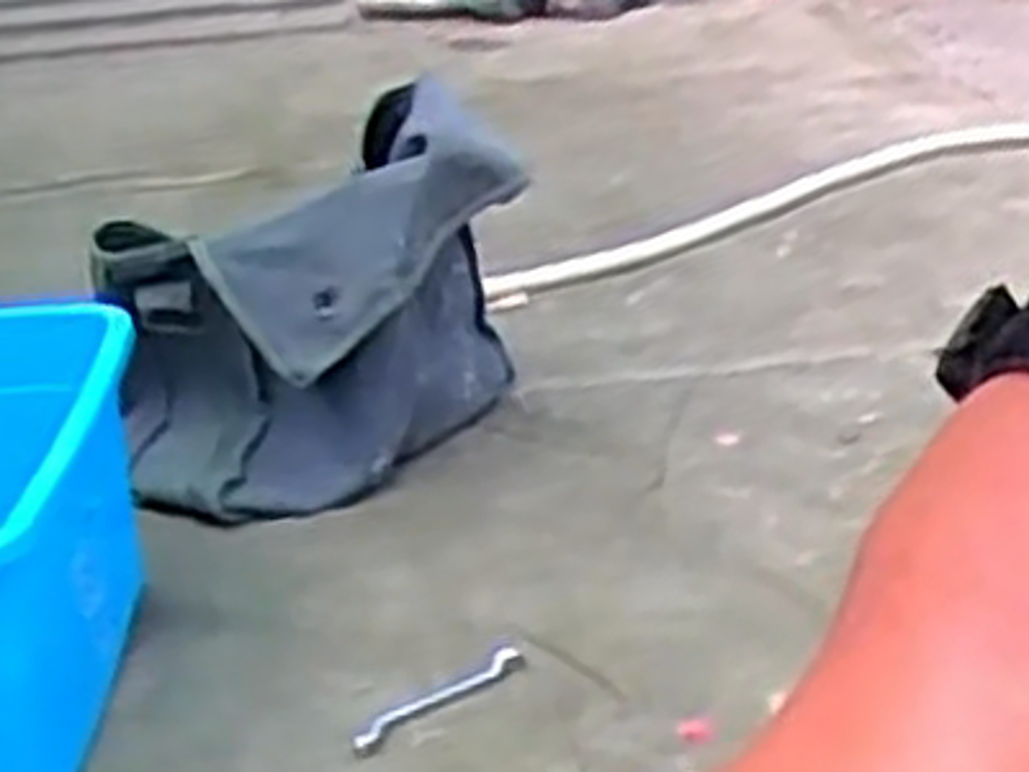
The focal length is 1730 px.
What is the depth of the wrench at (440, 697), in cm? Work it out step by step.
Edge pixels: (351, 747), (522, 651)
Real span across the view: about 12.8 cm
Span in pixels = sqrt((522 - 351)^2 + (747 - 651)^2) = 196 px
Depth = focal length * real span / span in pixels = 1730 * 12.8 / 196 = 113.0 cm
